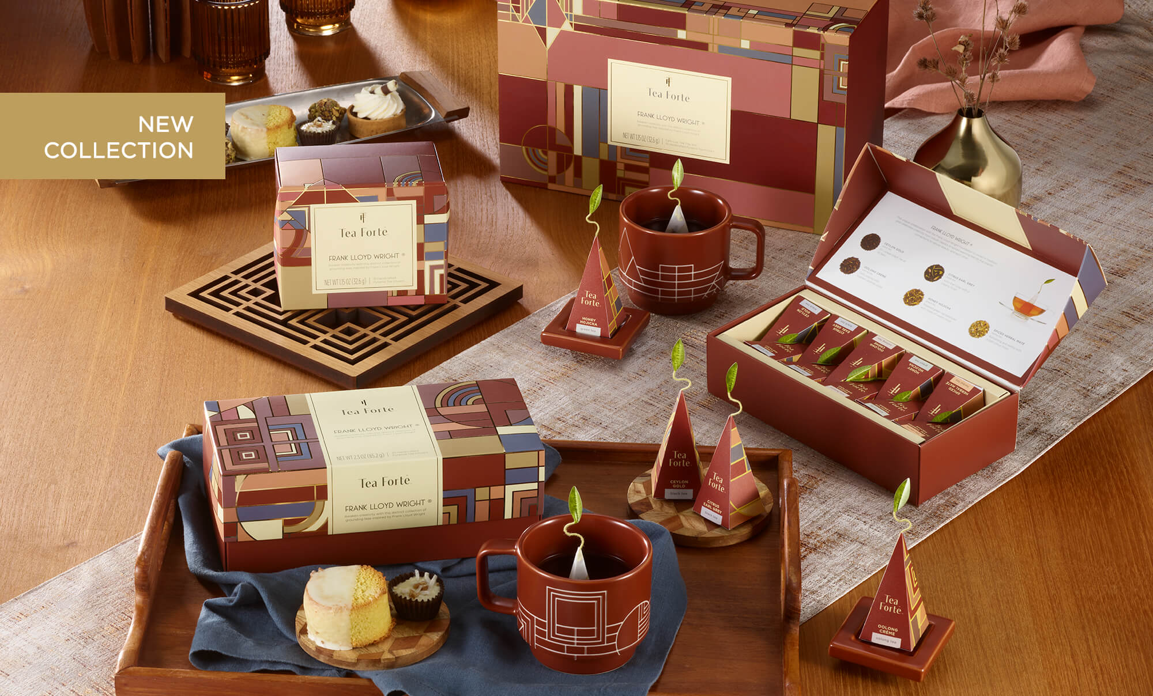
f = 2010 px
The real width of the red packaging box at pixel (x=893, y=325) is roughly 22 cm.
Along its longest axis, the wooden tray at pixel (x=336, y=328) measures 28 cm.
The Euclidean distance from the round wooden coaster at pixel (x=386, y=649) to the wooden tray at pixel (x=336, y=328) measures 46 cm.
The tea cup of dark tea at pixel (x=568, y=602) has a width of 11 cm.
